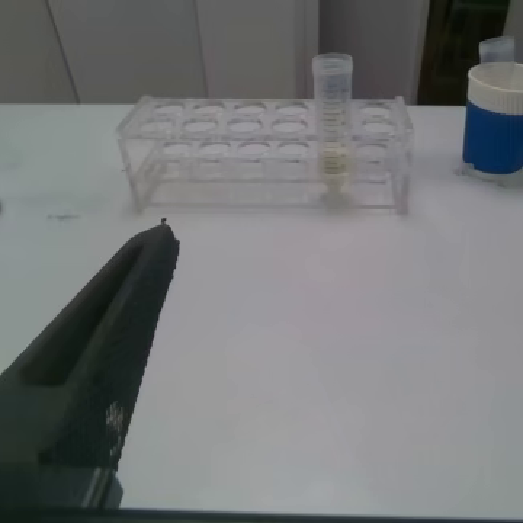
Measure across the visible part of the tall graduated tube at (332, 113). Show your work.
Actual span ≈ 10.7 cm
Edge pixels: (332, 54), (332, 191)
Span in the image = 191 - 54 = 137 px
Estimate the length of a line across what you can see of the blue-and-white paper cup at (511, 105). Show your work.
Actual span ≈ 9.9 cm
Edge pixels: (507, 174), (514, 65)
Span in the image = √((514 - 507)² + (174 - 65)²) = 109 px
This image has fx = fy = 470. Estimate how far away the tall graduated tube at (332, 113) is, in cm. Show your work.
Distance = focal length · actual span / span in the image = 470 · 10.7 / 137 = 36.7 cm
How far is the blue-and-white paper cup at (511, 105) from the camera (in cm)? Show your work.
Distance = focal length · actual span / span in the image = 470 · 9.9 / 109 = 42.7 cm
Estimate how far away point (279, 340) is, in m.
0.30
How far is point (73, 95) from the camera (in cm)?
140.6
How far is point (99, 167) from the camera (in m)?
0.48
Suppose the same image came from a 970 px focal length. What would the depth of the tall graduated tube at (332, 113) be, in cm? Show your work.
Distance = focal length · actual span / span in the image = 970 · 10.7 / 137 = 75.8 cm
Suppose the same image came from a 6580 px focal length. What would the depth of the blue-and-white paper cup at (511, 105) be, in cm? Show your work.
Distance = focal length · actual span / span in the image = 6580 · 9.9 / 109 = 597.6 cm
